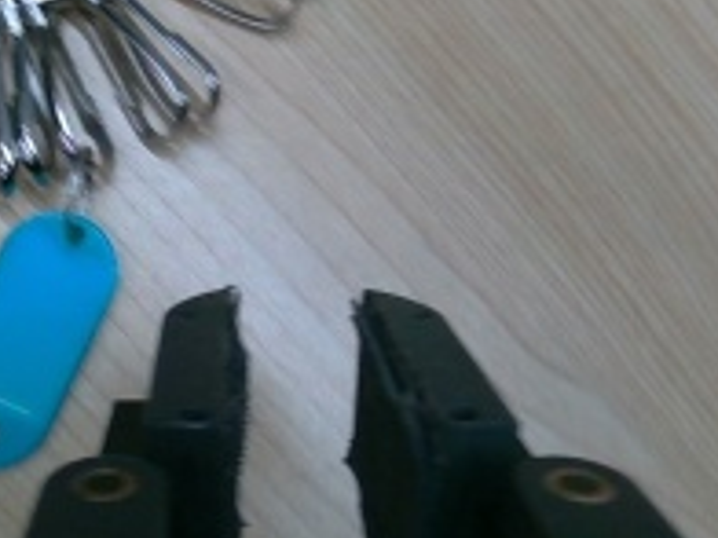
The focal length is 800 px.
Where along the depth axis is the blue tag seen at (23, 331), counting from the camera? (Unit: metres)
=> The depth of the blue tag seen at (23, 331) is 0.132m.
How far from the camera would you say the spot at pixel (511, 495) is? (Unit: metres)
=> The range from the camera to the spot at pixel (511, 495) is 0.074m.
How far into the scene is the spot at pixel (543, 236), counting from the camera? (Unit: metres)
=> The camera sees the spot at pixel (543, 236) at a depth of 0.165m.
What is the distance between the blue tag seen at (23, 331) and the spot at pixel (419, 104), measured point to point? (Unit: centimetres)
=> Taking depth into account, the blue tag seen at (23, 331) and the spot at pixel (419, 104) are 8.8cm apart.
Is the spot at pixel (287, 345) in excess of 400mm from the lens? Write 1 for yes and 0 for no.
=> 0
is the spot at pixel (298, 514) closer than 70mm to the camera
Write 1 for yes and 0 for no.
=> 0
